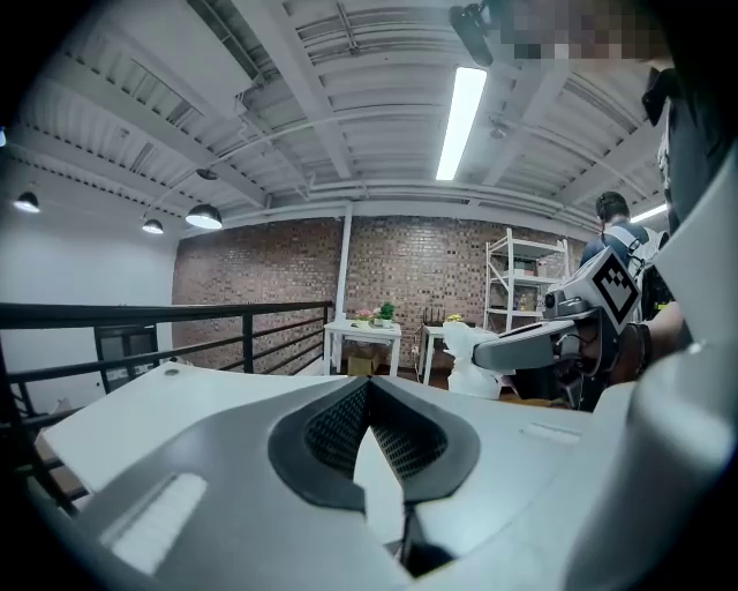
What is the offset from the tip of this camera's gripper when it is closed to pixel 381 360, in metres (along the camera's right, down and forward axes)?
(0.158, 0.947, 2.374)

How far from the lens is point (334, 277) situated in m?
2.687

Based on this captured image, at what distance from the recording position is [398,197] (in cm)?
254.0

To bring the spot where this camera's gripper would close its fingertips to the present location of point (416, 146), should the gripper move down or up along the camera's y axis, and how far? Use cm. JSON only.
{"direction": "up", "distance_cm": 190.9}

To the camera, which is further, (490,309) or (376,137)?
(490,309)

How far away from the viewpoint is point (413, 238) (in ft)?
8.272

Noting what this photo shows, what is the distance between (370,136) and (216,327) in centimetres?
449.2

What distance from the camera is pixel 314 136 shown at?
1.654 m

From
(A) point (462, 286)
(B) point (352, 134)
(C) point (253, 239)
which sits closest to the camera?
(B) point (352, 134)

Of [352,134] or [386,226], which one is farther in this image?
[386,226]

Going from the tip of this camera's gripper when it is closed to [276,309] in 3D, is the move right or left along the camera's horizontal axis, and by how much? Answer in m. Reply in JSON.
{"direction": "left", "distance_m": 0.815}

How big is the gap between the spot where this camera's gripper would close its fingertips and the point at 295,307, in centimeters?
177.7

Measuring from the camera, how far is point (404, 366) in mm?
2456

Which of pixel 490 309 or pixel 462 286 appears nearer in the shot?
pixel 490 309

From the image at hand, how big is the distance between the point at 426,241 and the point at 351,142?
67.38 inches

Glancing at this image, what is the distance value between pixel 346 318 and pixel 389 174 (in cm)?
232.0

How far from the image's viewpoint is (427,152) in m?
1.869

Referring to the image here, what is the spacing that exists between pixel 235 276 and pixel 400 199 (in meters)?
3.425

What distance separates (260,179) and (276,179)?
0.308 meters

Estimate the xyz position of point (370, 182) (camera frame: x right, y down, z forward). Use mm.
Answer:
(11, -1432, 2047)

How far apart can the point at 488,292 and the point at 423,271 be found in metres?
1.011

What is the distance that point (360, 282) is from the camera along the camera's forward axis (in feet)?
8.563

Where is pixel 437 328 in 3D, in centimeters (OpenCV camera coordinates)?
(83.8, 43.6, 206.1)

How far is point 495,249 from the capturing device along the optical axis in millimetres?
2130

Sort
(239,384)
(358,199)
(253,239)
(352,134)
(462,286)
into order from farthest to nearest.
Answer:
(253,239)
(358,199)
(462,286)
(352,134)
(239,384)

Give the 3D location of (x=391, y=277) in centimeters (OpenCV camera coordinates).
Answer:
(31.7, -23.1, 254.6)

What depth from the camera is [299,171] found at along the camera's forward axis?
2.089 m
